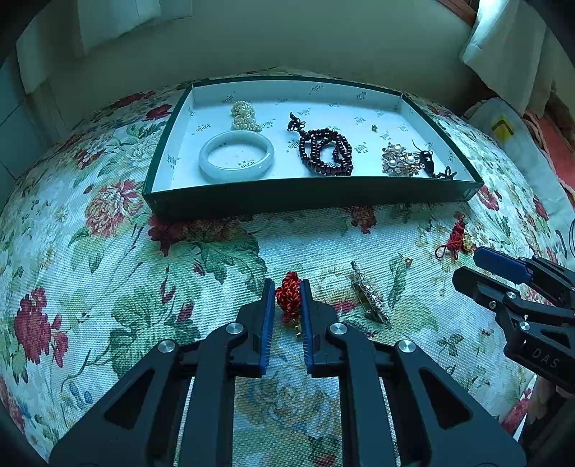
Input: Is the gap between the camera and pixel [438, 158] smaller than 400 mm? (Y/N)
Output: Y
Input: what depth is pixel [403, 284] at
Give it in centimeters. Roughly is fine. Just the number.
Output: 14
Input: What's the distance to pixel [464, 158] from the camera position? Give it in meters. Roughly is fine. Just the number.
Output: 0.20
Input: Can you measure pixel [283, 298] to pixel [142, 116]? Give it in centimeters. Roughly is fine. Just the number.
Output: 37
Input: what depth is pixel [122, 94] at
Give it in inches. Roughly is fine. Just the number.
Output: 13
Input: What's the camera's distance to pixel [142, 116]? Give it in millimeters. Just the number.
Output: 277
